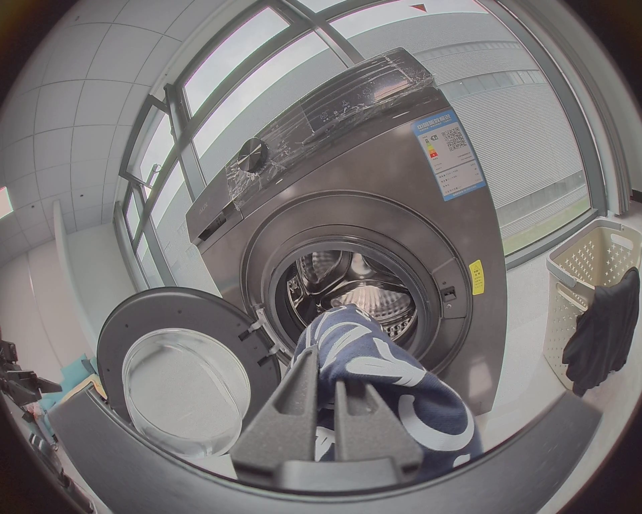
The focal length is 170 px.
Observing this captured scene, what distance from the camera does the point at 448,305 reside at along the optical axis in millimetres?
234

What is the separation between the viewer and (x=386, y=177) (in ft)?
0.692

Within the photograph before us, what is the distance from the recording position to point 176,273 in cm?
193.0

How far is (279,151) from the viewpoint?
0.241 meters

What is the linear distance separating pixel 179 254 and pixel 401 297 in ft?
7.745

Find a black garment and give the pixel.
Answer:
(602, 330)

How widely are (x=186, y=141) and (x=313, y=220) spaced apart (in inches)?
75.45

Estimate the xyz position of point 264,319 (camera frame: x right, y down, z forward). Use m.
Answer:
(-0.139, 0.153, 0.393)

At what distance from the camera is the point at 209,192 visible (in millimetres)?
327

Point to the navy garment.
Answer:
(394, 382)

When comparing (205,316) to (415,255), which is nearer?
(415,255)

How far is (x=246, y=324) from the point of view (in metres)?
0.356

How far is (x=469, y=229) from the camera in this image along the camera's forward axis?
0.191 meters

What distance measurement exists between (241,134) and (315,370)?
5.171 ft

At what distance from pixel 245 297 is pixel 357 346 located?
38.1 centimetres

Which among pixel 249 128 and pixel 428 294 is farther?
pixel 249 128

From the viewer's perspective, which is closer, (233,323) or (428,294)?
(428,294)

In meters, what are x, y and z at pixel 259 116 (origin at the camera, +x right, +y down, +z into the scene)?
(-0.462, -1.030, 1.021)

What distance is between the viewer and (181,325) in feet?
0.929
